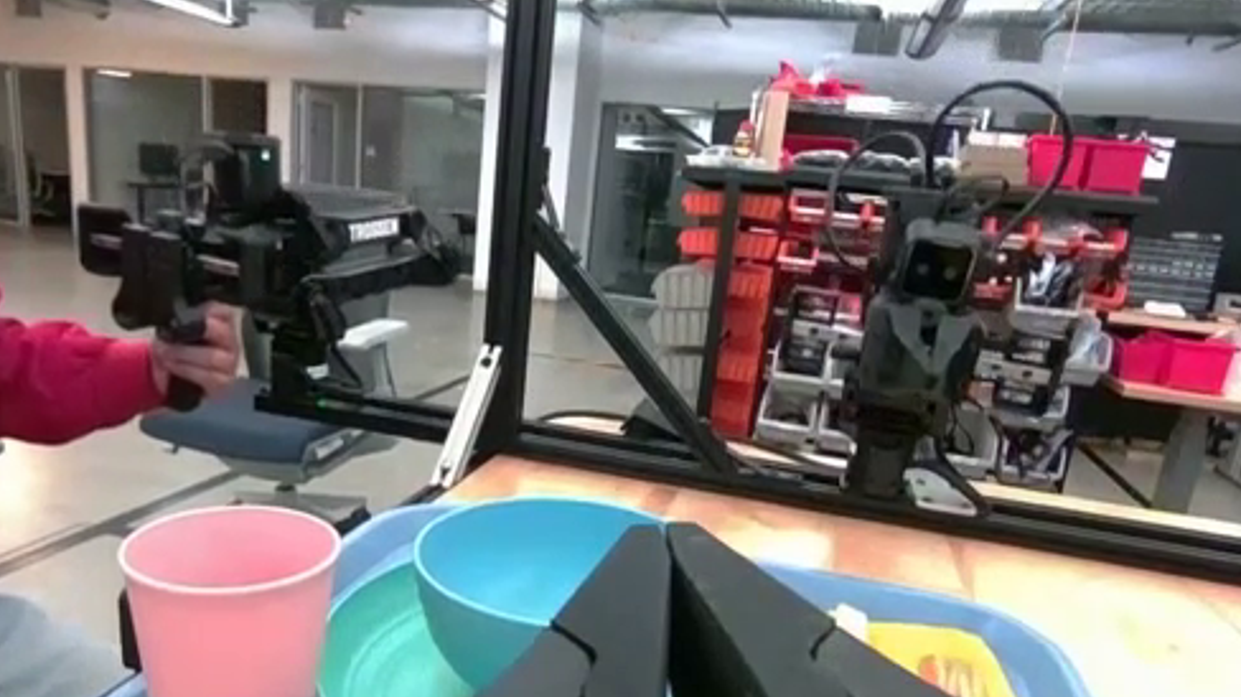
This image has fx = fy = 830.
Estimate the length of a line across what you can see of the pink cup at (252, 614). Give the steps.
True size ~ 7.0 cm
Edge pixels: (133, 614), (326, 614)
Size in the image = 326 - 133 = 193 px
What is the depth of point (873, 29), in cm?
441.9
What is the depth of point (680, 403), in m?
0.76
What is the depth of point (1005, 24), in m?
4.18
